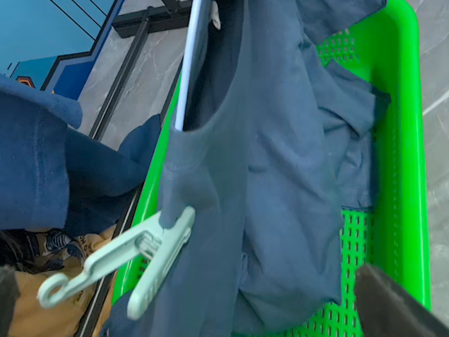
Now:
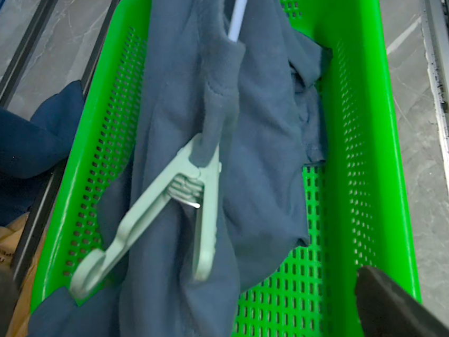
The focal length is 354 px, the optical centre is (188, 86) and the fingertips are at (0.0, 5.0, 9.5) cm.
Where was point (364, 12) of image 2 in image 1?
[405, 65]
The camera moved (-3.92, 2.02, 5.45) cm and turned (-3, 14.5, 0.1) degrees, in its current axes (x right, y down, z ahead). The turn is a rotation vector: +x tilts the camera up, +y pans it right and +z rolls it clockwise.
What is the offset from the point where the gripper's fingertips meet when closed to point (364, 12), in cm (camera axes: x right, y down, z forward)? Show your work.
In image 1: (405, 65)
Lens distortion: small
Corrected for the turn = (405, 65) rotated by (3, -14.5, -0.1) degrees = (297, 49)
Shift in x = 297 - 364 = -67 px
Pixels from centre = 297 - 188 = 109 px
Depth = (focal length × move right - pixels from centre × move ahead) / shift = (354 × (-3.92) - 109 × 5.45) / (-67) = (-1387.68 - 594.05) / (-67) = -1981.73 / (-67) = 29.6 cm
Right of the camera ≈ 14.8 cm
Down from the camera ≈ -5.7 cm
From the fingertips = (right, down, depth) - fingertips = (14.8, -5.7, 29.6) - (0.0, 5.0, 9.5) = (14.8, -10.7, 20.1) cm
Between the fingers? no
